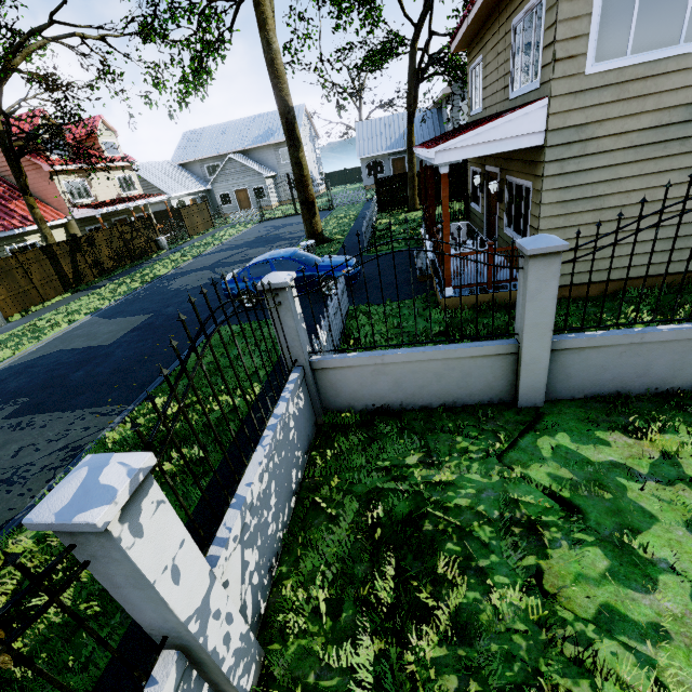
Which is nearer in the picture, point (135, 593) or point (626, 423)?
point (135, 593)

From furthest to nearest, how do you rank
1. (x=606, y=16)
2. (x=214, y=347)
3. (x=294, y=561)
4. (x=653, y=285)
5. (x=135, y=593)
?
(x=214, y=347) → (x=653, y=285) → (x=606, y=16) → (x=294, y=561) → (x=135, y=593)

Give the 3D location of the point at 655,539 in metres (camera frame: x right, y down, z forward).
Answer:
(2.87, 1.79, 3.21)

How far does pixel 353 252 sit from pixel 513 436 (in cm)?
1207

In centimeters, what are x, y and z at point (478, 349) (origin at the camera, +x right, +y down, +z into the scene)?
(182, 5, 476)

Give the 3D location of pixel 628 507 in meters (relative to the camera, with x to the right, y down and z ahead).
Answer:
(2.86, 1.63, 3.50)

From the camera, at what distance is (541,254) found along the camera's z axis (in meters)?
3.95

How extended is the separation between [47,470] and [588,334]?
8860 millimetres

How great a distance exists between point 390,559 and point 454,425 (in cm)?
209

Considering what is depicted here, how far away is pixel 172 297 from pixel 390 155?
102 feet

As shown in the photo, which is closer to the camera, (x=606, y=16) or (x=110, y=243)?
(x=606, y=16)

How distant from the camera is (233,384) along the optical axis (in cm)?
709

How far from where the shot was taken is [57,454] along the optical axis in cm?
640

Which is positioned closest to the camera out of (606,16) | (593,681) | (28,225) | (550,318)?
(593,681)

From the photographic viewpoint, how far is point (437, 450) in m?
4.63

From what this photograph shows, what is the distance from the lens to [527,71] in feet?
23.0

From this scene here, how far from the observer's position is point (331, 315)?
7.17 m

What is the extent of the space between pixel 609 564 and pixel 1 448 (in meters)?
9.97

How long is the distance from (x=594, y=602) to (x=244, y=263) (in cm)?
1775

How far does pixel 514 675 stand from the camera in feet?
8.57

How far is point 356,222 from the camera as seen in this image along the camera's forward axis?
2195 centimetres

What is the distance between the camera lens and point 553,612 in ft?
9.50

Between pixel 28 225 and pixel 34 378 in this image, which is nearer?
pixel 34 378
